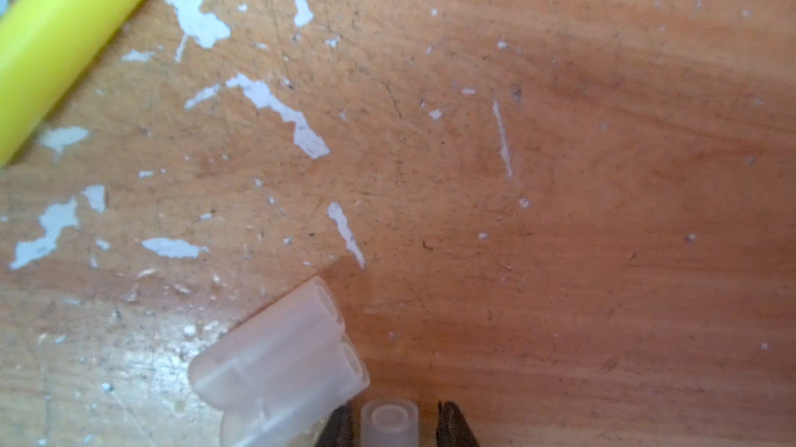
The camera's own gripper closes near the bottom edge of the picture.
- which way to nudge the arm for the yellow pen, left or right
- left
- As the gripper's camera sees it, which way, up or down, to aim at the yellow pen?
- up
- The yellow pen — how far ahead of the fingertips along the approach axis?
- 27 millimetres
